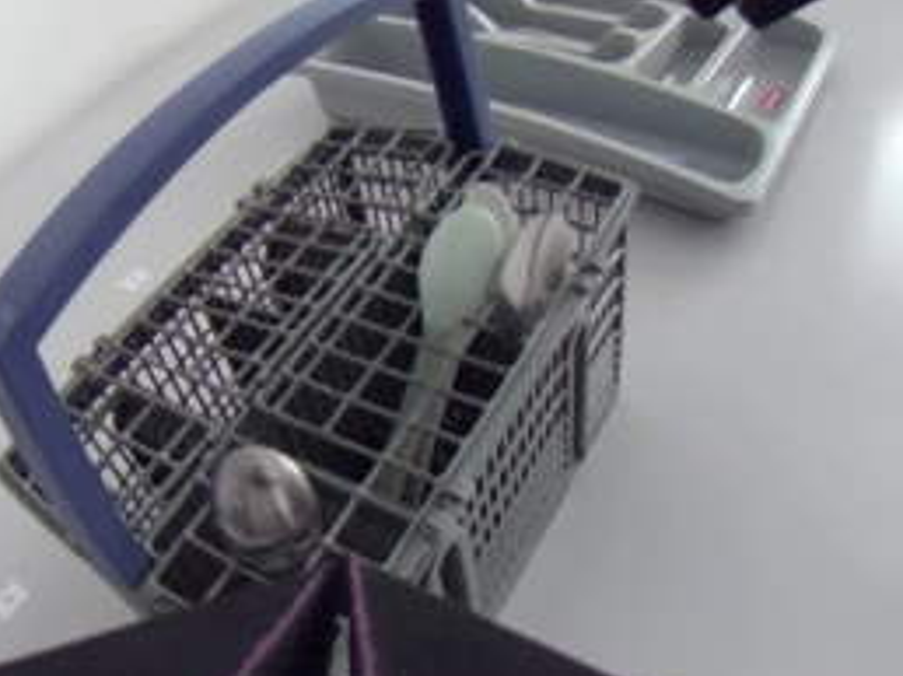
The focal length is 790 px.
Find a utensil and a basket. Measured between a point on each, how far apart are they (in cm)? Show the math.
Utensil: at (260, 488), depth ≈ 20.7 cm
Basket: at (260, 348), depth ≈ 26.1 cm
Gap across the image ≈ 3.9 cm
Depth gap = 26.1 - 20.7 = 5.4 cm
Straight-line distance = sqrt(gap across the image^2 + depth gap^2) = sqrt(3.9^2 + 5.4^2) = 6.7 cm
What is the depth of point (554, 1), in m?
0.674
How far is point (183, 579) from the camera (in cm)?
21.4
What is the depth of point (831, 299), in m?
0.385
